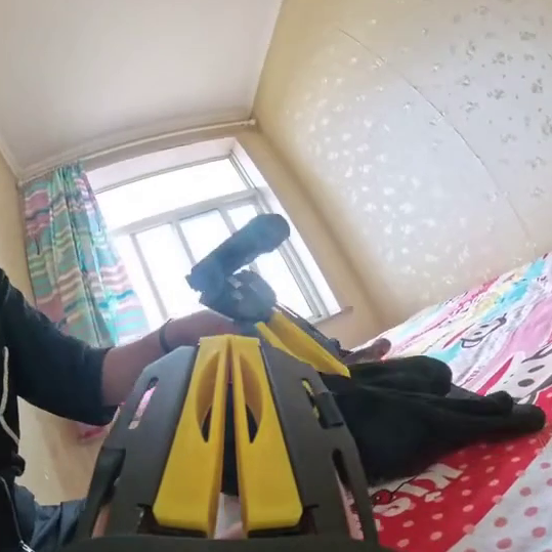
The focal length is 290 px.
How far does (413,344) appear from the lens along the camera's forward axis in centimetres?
97.7

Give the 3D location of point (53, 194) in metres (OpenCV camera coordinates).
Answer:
(-1.907, -0.856, 2.063)

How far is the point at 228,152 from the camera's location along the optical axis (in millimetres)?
3282

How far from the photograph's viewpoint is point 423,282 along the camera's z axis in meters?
2.079

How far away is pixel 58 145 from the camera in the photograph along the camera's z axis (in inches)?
87.54

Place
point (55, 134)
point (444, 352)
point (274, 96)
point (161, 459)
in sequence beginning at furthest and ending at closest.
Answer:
point (274, 96) → point (55, 134) → point (444, 352) → point (161, 459)

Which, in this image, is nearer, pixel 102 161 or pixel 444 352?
pixel 444 352

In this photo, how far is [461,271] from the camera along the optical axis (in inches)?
69.70

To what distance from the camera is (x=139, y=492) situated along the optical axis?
0.157ft

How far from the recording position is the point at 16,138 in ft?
6.024

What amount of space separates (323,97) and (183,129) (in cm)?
150.1

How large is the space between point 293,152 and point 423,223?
1528 mm

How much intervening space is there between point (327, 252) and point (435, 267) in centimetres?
102.2

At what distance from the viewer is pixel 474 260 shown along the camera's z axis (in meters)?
1.663

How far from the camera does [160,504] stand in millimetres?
47

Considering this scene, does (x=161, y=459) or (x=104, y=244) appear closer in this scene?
(x=161, y=459)

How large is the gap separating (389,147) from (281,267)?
1441 millimetres

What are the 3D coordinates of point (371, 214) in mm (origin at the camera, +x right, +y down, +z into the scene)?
(781, -520, 2342)

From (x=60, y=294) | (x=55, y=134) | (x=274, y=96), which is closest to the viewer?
(x=60, y=294)

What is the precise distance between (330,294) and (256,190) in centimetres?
136.6

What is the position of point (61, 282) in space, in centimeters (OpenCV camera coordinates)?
(-155.0, -3.4, 173.8)

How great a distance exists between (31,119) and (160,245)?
1745 millimetres

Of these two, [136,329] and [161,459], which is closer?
[161,459]
